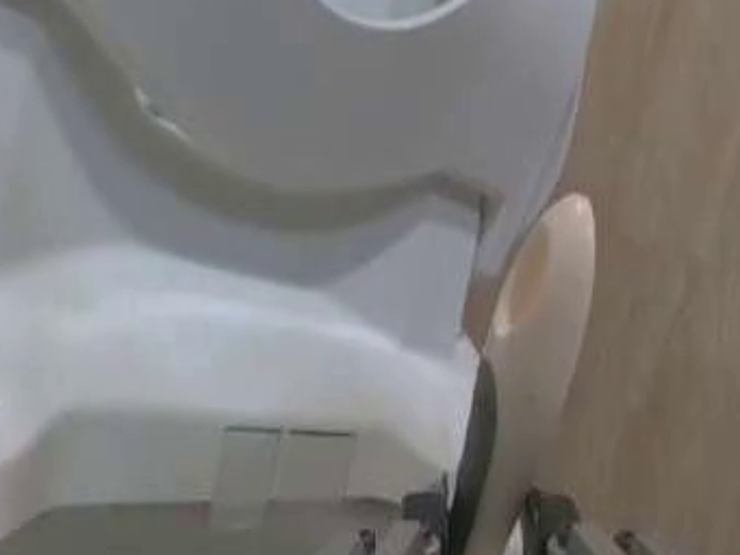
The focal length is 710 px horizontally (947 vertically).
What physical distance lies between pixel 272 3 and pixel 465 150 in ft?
0.462

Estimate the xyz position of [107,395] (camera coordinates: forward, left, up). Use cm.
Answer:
(29.9, 10.5, -3.6)

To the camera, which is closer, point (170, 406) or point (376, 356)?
point (170, 406)

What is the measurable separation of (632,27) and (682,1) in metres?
0.056

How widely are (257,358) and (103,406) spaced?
0.271ft

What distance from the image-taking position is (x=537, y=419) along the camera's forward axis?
0.173m

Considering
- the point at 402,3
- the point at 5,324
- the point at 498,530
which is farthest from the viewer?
the point at 402,3

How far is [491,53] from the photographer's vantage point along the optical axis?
15.11 inches

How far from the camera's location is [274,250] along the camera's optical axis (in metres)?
0.393

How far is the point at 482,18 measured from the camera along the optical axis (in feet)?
1.221

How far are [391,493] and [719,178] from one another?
0.434 metres

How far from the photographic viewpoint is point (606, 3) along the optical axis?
761 millimetres

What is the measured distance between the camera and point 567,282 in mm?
168

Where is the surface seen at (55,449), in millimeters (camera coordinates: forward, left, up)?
(279, 117, -49)

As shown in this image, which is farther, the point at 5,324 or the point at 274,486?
the point at 274,486

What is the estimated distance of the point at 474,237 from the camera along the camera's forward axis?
0.457 meters

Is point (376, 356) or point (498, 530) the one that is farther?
point (376, 356)

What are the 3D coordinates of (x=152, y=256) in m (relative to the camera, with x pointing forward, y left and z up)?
(0.348, 0.102, 0.007)

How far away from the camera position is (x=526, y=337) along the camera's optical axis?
17.1 centimetres

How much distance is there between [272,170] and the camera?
37.0 centimetres

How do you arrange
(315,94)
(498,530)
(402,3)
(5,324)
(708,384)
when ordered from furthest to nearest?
(708,384) → (402,3) → (315,94) → (5,324) → (498,530)

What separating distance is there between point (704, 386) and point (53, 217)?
552mm

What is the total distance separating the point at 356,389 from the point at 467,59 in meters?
0.149
